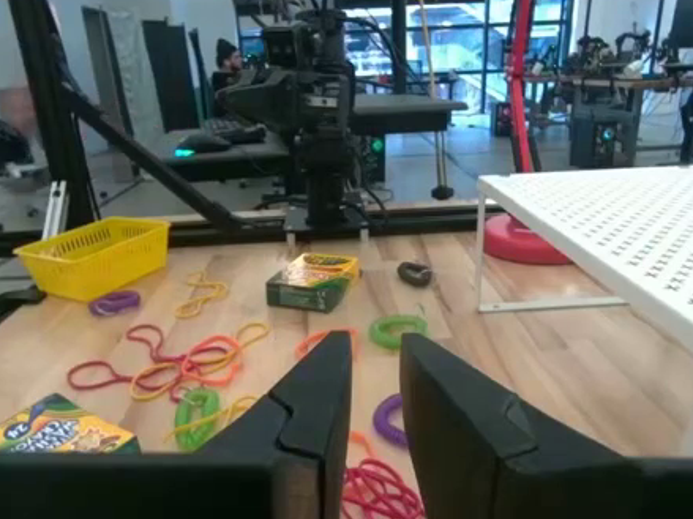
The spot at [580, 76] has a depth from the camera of 3.555m.
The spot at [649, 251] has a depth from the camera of 0.285m.
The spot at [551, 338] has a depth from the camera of 0.472m.
